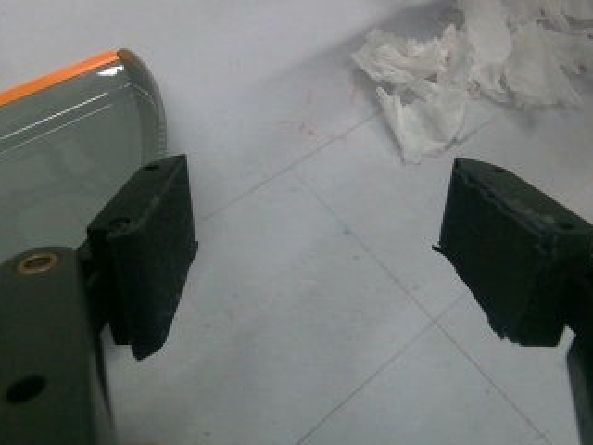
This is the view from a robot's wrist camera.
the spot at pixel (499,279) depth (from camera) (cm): 8.8
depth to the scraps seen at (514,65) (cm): 21.3
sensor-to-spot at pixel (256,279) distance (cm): 16.3
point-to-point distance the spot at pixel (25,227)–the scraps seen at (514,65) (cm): 25.0
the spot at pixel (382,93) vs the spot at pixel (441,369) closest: spot at pixel (441,369)
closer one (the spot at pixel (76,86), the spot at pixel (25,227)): spot at pixel (25,227)
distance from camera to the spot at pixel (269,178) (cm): 18.8
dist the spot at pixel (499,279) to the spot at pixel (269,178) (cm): 11.9
